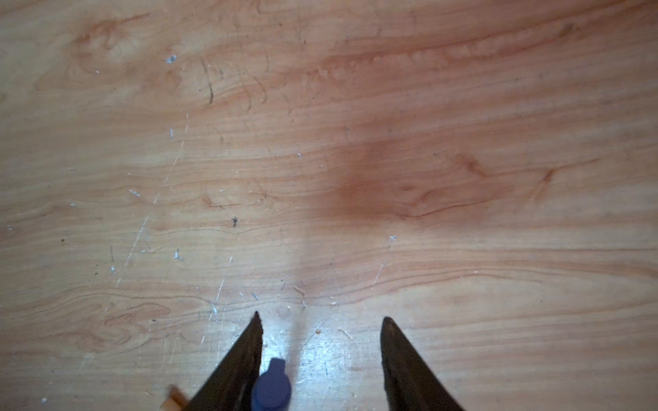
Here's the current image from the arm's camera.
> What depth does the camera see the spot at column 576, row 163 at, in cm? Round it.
Approx. 12 cm.
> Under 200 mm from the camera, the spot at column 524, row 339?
Yes.
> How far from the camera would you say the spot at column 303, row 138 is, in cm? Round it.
Approx. 14 cm.
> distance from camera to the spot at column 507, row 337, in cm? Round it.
Approx. 13 cm.
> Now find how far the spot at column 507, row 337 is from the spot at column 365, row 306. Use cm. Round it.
Approx. 8 cm.
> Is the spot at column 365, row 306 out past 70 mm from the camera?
Yes.
